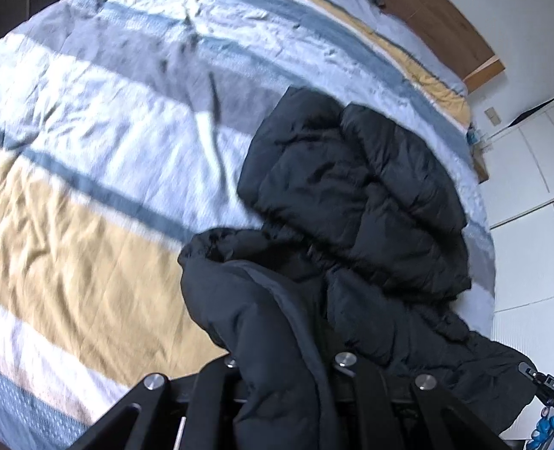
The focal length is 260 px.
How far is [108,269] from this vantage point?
268mm

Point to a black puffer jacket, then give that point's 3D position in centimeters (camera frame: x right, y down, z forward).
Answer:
(354, 192), at (10.7, -4.6, 35.4)

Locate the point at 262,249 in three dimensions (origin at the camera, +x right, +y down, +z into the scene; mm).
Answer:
(-17, 29, 311)

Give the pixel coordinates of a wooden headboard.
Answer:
(444,26)

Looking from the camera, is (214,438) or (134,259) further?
(134,259)

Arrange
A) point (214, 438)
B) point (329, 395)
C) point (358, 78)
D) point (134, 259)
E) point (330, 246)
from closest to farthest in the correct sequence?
point (214, 438), point (329, 395), point (134, 259), point (330, 246), point (358, 78)

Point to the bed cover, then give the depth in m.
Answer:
(81, 218), 0.271 m

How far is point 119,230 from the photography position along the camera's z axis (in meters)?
0.29

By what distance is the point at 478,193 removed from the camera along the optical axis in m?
0.90

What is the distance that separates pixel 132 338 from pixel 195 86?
16.45 inches

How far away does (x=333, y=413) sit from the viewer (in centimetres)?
6.0

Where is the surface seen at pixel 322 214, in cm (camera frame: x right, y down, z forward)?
(5.8, -1.3, 33.4)

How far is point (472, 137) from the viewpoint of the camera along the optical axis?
57.24 inches

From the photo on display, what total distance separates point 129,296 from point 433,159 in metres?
0.54

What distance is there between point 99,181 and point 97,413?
29.2 cm

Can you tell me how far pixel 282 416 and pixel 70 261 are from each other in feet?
1.04

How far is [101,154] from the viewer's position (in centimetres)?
30.5

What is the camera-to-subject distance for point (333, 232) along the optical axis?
33.0cm

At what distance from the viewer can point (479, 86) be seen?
4.019ft

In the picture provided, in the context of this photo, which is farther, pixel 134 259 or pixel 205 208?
pixel 205 208
